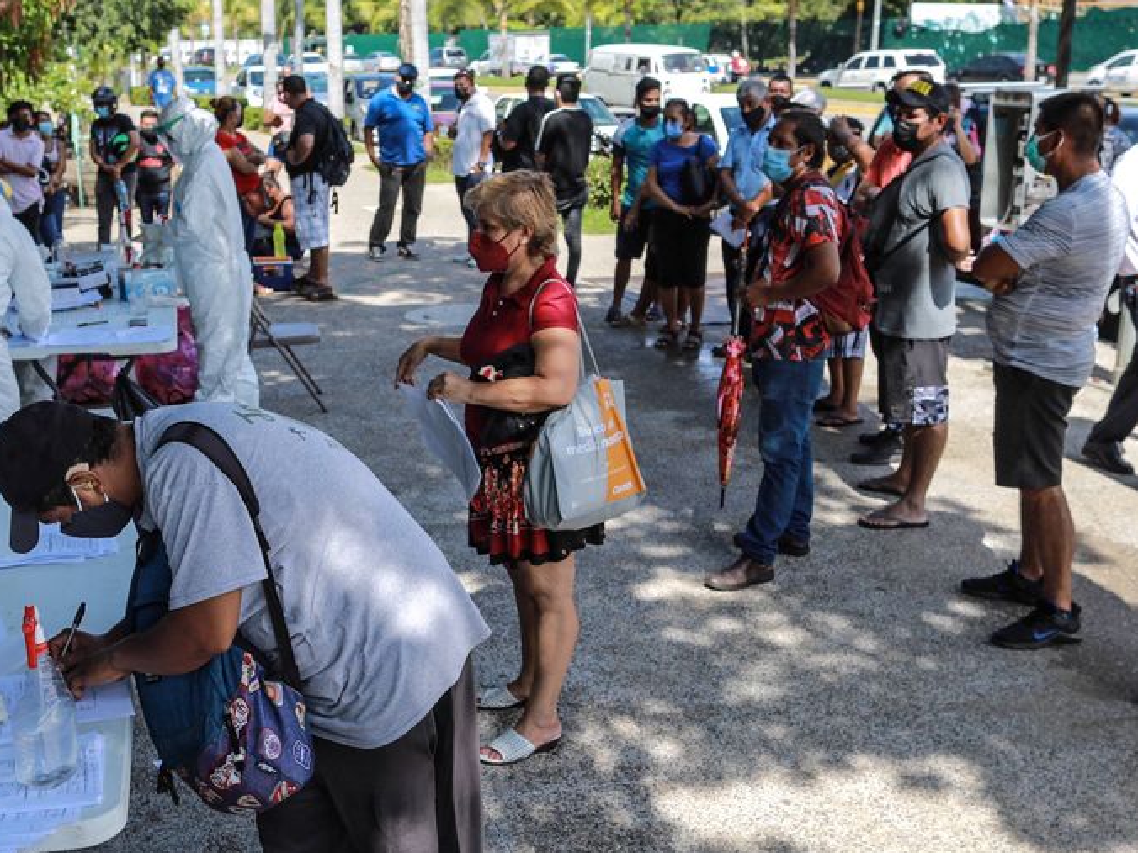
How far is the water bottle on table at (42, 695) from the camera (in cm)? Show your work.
Opposite edges: (36, 607), (41, 786)
True span ≈ 33.8 cm
Span in the image = √((41 - 36)² + (786 - 607)²) = 179 px
Focal length ≈ 1370 px
Distance = focal length · true span / span in the image = 1370 · 33.8 / 179 = 258.7 cm
